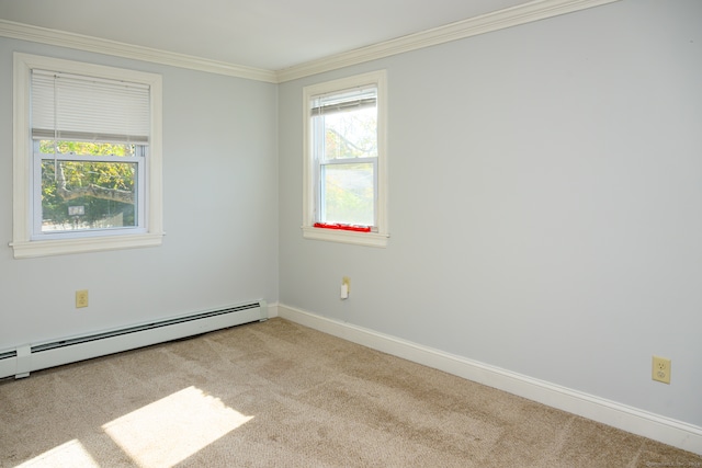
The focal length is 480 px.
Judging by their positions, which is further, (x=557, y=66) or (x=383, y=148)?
(x=383, y=148)

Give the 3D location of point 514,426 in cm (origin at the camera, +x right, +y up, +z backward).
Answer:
(87, -103, -256)

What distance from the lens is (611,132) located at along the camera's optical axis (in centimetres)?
253

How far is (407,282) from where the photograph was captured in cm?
358

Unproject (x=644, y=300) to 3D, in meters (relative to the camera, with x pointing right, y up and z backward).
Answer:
(1.50, -0.34, -2.45)

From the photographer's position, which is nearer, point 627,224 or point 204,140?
point 627,224

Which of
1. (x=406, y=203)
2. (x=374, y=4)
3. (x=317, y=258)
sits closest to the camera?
(x=374, y=4)

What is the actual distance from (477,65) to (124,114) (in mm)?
2604

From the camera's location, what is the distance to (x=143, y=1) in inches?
108

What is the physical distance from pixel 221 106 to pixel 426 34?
6.25 feet

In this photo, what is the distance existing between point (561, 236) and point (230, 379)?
2258 mm

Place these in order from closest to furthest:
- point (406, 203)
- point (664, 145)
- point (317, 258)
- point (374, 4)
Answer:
1. point (664, 145)
2. point (374, 4)
3. point (406, 203)
4. point (317, 258)

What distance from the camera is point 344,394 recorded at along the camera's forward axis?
2.98 m

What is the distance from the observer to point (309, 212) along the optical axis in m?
4.34

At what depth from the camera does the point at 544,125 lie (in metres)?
2.78

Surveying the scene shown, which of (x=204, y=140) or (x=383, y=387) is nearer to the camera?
(x=383, y=387)

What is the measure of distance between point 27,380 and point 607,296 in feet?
11.7

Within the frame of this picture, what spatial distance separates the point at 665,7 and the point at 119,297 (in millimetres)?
3916

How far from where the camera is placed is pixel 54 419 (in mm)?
2625

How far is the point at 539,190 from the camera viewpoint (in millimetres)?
2818

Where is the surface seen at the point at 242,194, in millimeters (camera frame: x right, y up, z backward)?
(-991, 362, -4410)

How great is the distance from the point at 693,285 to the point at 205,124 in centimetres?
360

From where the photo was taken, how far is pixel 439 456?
2.29 meters
